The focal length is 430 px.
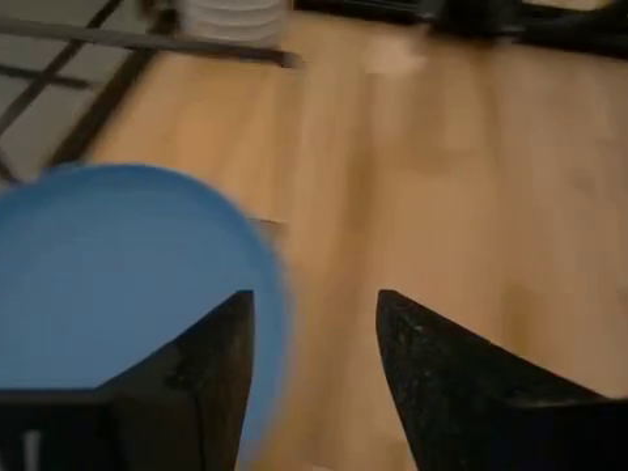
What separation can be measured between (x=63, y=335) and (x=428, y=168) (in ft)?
1.131

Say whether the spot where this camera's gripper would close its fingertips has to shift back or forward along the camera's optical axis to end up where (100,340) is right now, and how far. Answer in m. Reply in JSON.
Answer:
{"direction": "forward", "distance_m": 0.124}

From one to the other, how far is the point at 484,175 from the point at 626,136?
7.31 inches

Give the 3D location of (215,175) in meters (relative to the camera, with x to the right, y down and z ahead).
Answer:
(-0.093, -0.056, 0.393)

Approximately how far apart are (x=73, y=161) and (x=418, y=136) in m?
0.342

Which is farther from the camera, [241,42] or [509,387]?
[241,42]

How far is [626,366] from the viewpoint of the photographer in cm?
32.9

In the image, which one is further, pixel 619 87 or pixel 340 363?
pixel 619 87

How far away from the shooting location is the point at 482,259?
0.370m

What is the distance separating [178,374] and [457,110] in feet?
1.587

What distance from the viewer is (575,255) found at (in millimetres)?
383

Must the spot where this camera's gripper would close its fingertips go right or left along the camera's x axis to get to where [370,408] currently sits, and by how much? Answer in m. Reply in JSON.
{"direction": "right", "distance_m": 0.036}

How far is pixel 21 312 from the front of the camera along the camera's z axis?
0.235m

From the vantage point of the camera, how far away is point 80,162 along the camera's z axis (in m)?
0.384

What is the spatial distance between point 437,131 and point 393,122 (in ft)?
0.156

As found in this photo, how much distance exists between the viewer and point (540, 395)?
6.0cm

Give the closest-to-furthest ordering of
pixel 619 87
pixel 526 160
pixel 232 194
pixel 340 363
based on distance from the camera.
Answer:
pixel 340 363 < pixel 232 194 < pixel 526 160 < pixel 619 87

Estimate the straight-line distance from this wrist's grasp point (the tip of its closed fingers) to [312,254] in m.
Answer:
0.246

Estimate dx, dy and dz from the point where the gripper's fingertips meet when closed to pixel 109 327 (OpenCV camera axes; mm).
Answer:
(-121, 33, 127)

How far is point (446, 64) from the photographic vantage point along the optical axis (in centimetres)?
53.2

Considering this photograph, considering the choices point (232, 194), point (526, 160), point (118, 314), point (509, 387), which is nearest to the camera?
point (509, 387)

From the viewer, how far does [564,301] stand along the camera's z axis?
1.164 feet

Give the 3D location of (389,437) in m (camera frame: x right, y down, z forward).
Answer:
(0.049, 0.134, 0.282)

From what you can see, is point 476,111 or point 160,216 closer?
point 160,216

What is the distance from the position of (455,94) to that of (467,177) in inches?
5.06

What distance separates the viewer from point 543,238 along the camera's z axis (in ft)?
1.278

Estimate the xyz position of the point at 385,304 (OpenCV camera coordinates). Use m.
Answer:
(0.017, 0.017, 0.104)
